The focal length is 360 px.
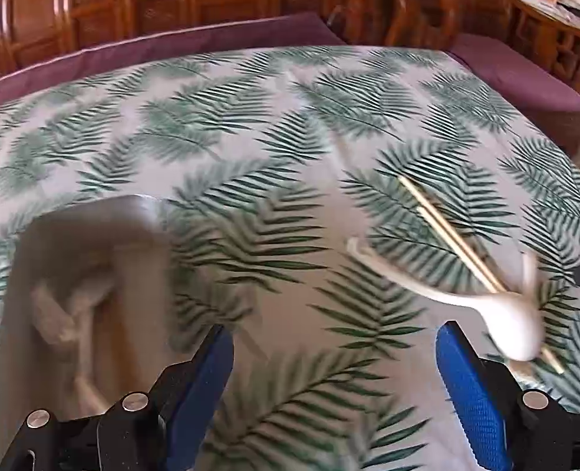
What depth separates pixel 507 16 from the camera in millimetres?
1126

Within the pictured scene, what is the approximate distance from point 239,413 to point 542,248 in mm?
309

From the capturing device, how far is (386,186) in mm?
341

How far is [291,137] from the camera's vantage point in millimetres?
392

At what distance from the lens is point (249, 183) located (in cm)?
33.7

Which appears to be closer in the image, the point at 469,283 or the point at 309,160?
the point at 469,283

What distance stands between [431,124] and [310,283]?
0.294m

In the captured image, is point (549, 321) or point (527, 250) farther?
point (527, 250)

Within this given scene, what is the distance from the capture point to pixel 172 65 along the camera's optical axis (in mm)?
527

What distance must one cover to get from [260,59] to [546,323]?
1.760ft

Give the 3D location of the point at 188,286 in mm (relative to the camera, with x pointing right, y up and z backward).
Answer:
(-76, -37, -262)

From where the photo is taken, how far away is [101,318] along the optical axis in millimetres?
237

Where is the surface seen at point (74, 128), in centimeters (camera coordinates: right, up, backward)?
(-29.4, 14.1, -41.2)

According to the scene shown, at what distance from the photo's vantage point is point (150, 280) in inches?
10.29

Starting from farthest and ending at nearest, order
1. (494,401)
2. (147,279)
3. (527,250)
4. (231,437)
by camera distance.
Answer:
(527,250) > (147,279) > (231,437) > (494,401)

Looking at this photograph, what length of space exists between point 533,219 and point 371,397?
0.864 ft

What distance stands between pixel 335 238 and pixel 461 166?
191mm

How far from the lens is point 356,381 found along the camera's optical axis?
0.216 meters

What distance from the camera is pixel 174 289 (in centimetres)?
25.9

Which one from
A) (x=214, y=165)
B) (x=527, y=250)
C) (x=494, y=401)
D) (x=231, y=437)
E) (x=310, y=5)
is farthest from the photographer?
(x=310, y=5)

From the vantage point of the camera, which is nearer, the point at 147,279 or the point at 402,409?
the point at 402,409

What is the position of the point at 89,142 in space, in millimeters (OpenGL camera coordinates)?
(-247, 110, -384)

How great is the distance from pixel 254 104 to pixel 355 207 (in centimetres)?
21.4
